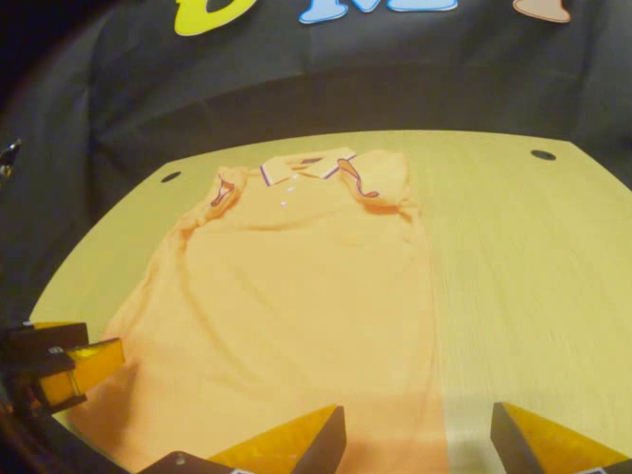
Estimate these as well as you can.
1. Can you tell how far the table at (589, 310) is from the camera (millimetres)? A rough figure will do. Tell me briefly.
181mm or so.
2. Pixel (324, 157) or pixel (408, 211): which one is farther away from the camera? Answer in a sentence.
The farther one is pixel (324, 157).
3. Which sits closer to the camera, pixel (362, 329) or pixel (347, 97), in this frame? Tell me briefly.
Looks like pixel (362, 329).
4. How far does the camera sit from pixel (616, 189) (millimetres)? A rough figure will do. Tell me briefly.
About 335mm from the camera.
